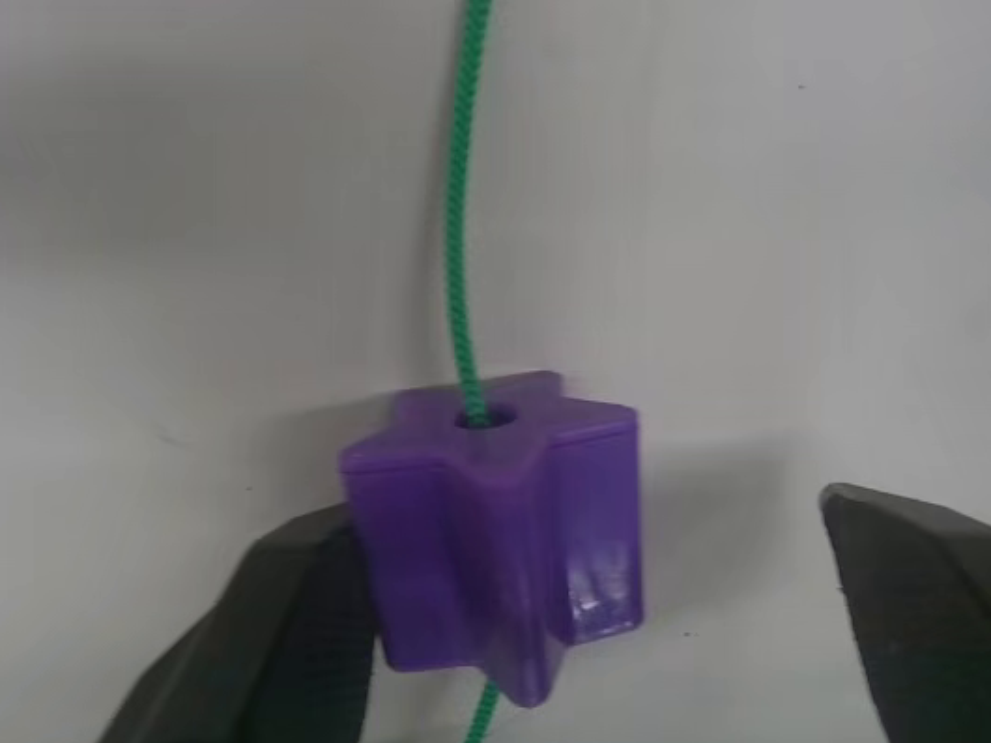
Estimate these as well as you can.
Quick check: the purple block near (500, 532) wider than 61mm?

no

Distance of the purple block near (500, 532) from the lens?

It's about 77mm away.

